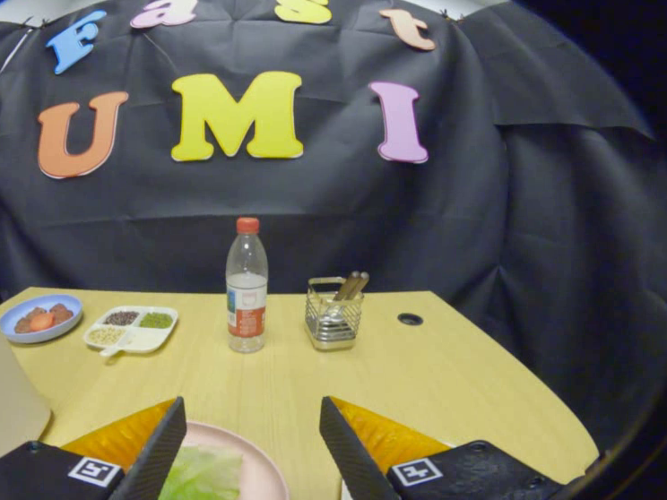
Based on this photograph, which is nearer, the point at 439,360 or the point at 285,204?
the point at 439,360

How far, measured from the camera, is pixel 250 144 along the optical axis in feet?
2.354

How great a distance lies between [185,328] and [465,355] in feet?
1.743

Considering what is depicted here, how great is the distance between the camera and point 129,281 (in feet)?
2.187

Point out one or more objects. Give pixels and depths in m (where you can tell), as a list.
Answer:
- leafy greens (194, 496)
- clear bottle (246, 288)
- pink plate (264, 495)
- blue plate (40, 317): 0.327 m
- counter (445, 370): 0.416 m
- wire caddy (333, 314)

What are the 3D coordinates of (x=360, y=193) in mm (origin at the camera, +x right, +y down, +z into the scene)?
(85, -189, 829)

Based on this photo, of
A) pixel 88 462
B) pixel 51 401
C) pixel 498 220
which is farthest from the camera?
pixel 498 220

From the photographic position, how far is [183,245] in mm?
710

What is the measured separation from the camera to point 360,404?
0.330 meters

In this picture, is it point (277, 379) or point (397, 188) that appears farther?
point (397, 188)

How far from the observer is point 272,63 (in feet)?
2.196

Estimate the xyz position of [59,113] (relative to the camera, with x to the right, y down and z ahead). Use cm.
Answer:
(-78.1, -54.4, 47.4)

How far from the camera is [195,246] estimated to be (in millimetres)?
723

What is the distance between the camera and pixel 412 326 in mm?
566

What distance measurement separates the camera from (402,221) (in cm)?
89.6

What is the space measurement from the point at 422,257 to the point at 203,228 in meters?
0.681

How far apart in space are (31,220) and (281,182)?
790mm

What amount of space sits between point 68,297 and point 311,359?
1.821 feet
